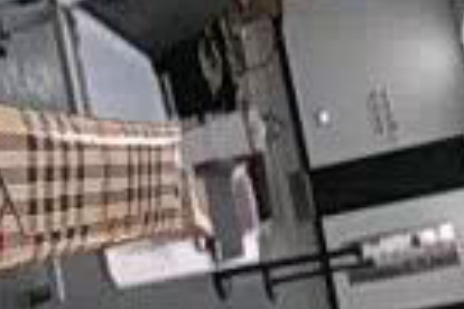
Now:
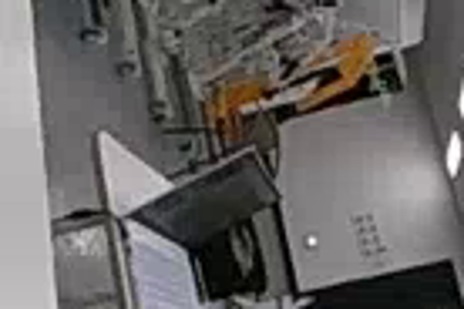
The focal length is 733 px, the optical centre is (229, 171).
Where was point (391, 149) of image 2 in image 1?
[407, 22]
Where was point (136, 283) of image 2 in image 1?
[83, 68]
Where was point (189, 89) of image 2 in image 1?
out of view
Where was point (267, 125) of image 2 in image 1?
out of view
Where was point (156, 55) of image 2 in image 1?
out of view
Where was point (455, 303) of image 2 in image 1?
out of view
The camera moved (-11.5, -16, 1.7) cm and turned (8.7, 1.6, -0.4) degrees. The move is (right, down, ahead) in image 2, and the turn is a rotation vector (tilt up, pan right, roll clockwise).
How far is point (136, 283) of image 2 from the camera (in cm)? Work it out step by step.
In image 1: (83, 68)
Lens distortion: small
Corrected for the turn = (83, 68) rotated by (-8.7, -1.6, 0.4) degrees = (63, 179)
Shift in y = 179 − 283 = -104 px
Pixels from centre = 179 − 171 = 8 px
Depth = (focal length × move down − pixels from centre × move ahead) / shift = (733 × (-16) − 8 × 1.7) / (-104) = (-11728 − 13.6) / (-104) = -11741.6 / (-104) = 112.9 cm
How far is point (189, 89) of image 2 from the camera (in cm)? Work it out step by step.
In image 1: out of view, so can't triangulate
Depth by eye ≈ 576.8 cm
